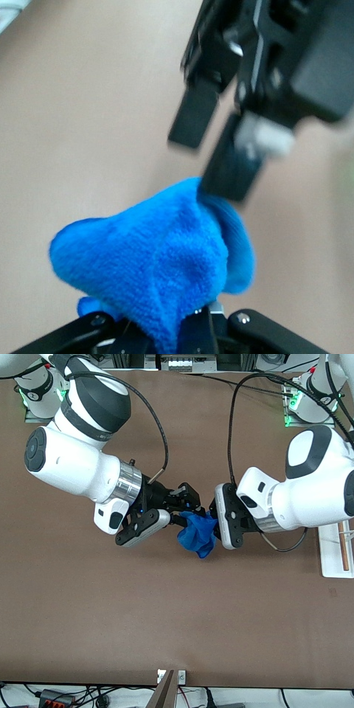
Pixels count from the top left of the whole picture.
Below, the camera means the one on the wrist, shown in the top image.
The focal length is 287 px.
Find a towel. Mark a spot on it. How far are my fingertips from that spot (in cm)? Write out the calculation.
Where the fingertips would meet: pixel (179, 288), depth ≈ 16.4 cm
Towel: pixel (155, 269), depth ≈ 10.3 cm
Forward = object depth − fingertip depth = 10.3 − 16.4 = -6.1 cm
Right of the fingertips ≈ -0.5 cm
Down from the fingertips ≈ -3.0 cm
Total distance = √(forward² + right² + down²) = √((-6.1)² + (-0.5)² + (-3.0)²) = 6.8 cm
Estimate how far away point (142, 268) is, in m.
0.100
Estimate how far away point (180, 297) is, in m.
0.106
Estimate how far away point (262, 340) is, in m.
0.096
